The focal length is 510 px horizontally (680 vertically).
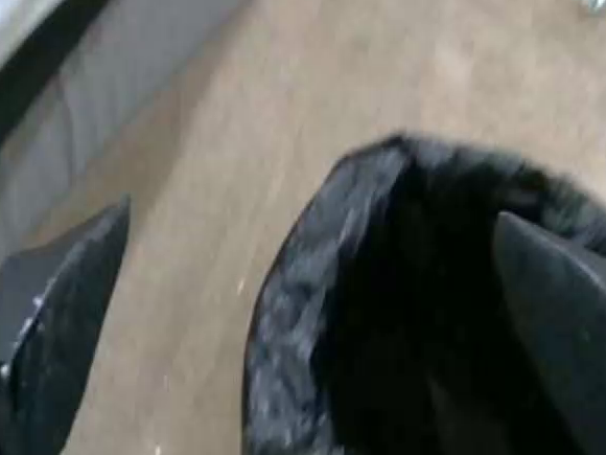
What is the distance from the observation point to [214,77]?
2.512ft

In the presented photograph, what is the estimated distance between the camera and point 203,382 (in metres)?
0.530

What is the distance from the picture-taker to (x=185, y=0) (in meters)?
0.698

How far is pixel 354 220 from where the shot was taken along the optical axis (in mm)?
305

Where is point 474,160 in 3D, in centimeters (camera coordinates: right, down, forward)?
(11.0, -3.2, 33.4)

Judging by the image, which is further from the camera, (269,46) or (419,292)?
(269,46)

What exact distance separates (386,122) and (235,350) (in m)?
0.361

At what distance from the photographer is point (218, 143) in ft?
2.294

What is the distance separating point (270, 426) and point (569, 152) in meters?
0.702

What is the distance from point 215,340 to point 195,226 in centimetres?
12.4

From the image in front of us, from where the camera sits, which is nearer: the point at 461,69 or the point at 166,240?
the point at 166,240

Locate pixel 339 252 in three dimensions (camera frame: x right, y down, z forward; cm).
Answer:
(2.0, 1.1, 29.3)

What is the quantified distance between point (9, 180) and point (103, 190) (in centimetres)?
13.1

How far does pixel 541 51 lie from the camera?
89.9 centimetres

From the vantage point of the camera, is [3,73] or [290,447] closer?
[290,447]

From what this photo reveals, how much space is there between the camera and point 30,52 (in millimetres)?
405

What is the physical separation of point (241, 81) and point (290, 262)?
521 millimetres

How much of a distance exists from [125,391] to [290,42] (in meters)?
0.502

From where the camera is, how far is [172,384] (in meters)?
0.525

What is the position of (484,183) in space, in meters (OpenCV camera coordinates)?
(0.119, -0.022, 0.342)

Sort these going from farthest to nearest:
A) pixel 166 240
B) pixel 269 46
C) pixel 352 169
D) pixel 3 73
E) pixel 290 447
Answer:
pixel 269 46 > pixel 166 240 > pixel 3 73 > pixel 352 169 > pixel 290 447

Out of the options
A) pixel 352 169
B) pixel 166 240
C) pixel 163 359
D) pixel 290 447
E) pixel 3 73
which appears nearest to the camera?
pixel 290 447

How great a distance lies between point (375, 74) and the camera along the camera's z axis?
2.673 feet
